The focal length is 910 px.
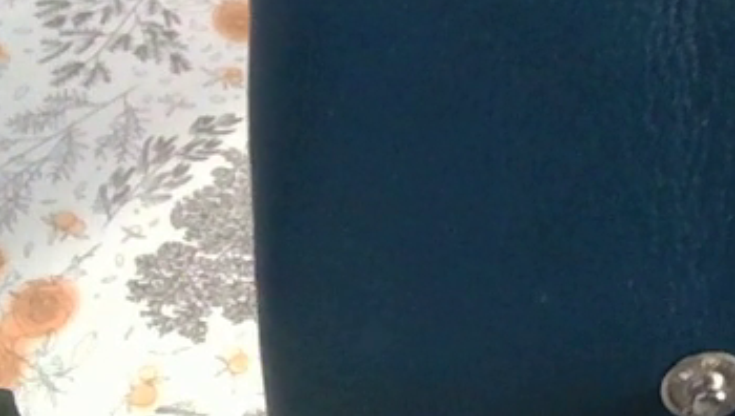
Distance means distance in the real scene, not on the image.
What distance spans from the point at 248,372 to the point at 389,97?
0.396 meters

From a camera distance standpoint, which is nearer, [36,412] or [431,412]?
[431,412]

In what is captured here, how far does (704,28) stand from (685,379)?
0.038 m

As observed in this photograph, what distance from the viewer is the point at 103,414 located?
0.439m

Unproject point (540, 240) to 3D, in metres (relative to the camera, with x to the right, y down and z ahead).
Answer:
(0.017, 0.003, 0.089)

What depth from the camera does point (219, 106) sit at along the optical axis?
562 mm

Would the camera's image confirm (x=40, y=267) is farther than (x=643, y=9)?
Yes

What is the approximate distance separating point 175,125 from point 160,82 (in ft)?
0.113

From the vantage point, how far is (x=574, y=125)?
0.081 meters

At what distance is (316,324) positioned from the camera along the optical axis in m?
0.103

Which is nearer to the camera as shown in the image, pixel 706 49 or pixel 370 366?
pixel 706 49

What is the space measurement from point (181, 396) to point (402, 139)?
0.388 meters

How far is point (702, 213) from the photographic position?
0.271ft

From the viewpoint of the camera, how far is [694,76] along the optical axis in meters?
0.076

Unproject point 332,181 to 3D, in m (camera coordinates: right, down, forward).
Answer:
(-0.003, -0.003, 0.092)

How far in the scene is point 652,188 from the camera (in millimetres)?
82

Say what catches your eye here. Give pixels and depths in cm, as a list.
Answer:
- outer cover (635, 198): 8.4 cm
- metal snap (704, 383): 9.3 cm

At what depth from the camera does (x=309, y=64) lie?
0.086 meters
